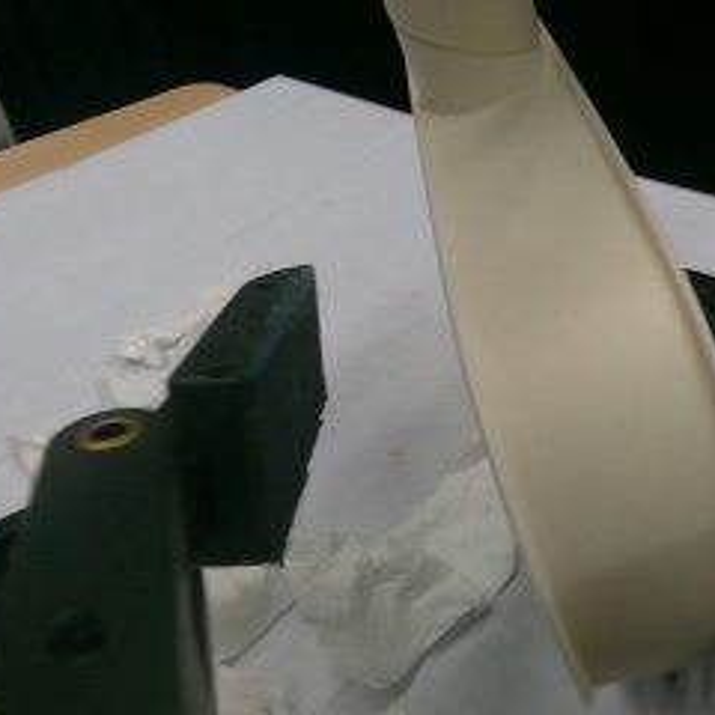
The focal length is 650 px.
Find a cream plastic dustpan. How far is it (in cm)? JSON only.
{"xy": [597, 382], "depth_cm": 7.8}
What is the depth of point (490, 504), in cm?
23.1
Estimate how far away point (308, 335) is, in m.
0.11
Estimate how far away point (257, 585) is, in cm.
20.6
